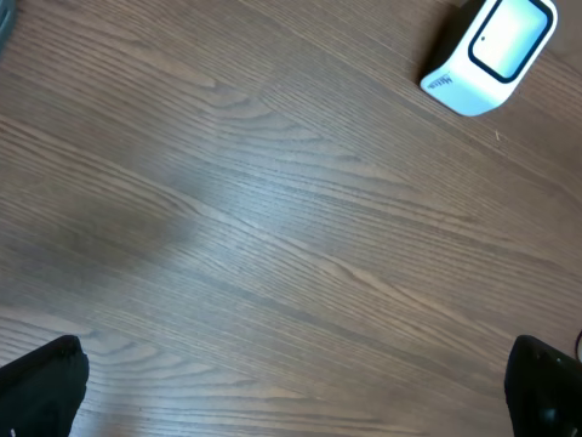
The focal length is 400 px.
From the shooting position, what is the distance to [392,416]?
1.653ft

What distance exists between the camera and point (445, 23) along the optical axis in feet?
1.624

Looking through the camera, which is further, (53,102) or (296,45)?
(296,45)

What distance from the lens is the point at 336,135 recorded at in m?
0.459

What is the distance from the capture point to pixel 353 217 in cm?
47.1

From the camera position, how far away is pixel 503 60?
0.438 metres

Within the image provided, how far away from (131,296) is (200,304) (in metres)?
0.071

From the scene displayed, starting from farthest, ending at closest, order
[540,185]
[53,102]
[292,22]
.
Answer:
1. [540,185]
2. [292,22]
3. [53,102]

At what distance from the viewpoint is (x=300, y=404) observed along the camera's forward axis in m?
0.464

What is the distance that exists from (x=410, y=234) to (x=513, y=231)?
0.535 ft

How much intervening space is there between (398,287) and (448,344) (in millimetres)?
112

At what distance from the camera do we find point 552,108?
1.824 feet

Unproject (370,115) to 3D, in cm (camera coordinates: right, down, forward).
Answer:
(9.4, -12.1, 47.0)

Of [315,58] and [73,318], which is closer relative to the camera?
[73,318]

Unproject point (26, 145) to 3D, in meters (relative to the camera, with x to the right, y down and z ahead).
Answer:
(-0.251, -0.070, 0.362)

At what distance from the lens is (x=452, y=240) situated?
517 millimetres

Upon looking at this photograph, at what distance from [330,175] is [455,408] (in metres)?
0.360

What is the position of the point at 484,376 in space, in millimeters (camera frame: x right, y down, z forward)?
(265, 217, 546)

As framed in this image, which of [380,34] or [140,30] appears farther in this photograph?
[380,34]

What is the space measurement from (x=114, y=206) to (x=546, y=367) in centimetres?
38.7

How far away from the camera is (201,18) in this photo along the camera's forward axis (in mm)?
405

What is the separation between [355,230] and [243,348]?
0.620 feet

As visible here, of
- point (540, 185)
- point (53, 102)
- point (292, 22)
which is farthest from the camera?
point (540, 185)
